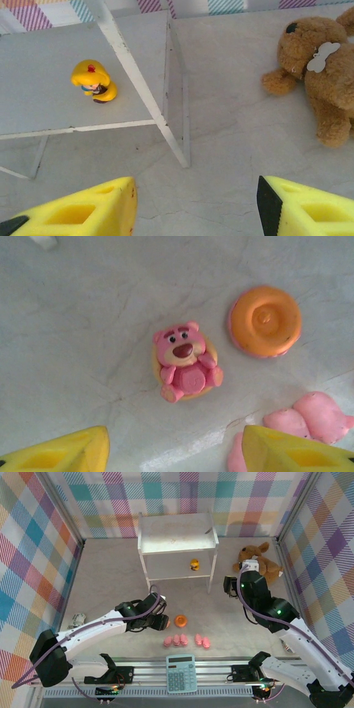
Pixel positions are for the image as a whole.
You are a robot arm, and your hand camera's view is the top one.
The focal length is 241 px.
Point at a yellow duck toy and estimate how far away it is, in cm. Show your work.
Position in the image: (93, 81)
Edges: (77, 64), (112, 99)
Apparent size = √((112 - 77)² + (99 - 64)²) = 49 px
Actual size ≈ 5.5 cm
Depth = focal length · actual size / apparent size = 241 · 5.5 / 49 = 27.1 cm
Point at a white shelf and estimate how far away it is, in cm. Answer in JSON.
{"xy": [49, 103], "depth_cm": 30.4}
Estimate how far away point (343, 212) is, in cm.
6.4
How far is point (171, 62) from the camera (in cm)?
53.7
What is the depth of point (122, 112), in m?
0.28
